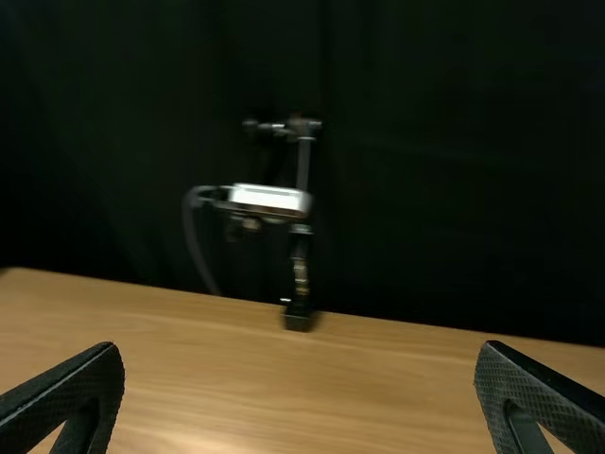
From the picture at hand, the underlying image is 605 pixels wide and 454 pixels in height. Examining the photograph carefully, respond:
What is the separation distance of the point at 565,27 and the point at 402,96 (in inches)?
7.31

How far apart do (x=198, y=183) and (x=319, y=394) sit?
0.40 m

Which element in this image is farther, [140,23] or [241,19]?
[140,23]

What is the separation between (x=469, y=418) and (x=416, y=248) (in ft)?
0.87

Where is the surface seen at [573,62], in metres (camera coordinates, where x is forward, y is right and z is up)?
(0.418, 0.318, 0.191)

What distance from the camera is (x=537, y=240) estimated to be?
54.7 centimetres

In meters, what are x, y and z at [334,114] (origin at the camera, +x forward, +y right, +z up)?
(0.533, 0.055, 0.165)

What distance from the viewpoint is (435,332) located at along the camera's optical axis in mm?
554

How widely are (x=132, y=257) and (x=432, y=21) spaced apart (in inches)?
28.79

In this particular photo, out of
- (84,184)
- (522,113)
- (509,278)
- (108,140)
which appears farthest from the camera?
(84,184)

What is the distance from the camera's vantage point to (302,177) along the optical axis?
0.57m

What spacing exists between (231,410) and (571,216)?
540mm

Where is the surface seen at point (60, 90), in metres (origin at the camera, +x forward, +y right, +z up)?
(0.622, -0.404, 0.238)

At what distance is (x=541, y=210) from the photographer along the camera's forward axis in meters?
0.52

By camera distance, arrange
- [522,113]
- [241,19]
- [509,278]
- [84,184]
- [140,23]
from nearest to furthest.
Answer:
[522,113] < [241,19] < [140,23] < [509,278] < [84,184]

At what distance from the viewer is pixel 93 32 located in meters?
0.55

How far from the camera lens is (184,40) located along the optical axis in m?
0.52

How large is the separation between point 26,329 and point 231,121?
19.85 inches

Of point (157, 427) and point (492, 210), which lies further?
point (492, 210)

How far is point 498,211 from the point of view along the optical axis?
21.31 inches

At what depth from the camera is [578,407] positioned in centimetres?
6.0

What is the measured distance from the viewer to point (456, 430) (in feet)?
1.44

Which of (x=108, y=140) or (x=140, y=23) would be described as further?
(x=108, y=140)
